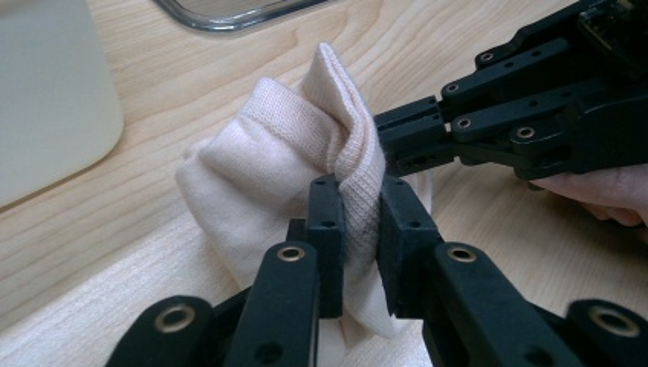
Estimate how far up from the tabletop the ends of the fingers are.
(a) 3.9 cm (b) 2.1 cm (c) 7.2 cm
a
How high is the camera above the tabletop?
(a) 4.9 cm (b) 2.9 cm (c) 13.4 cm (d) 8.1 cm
c
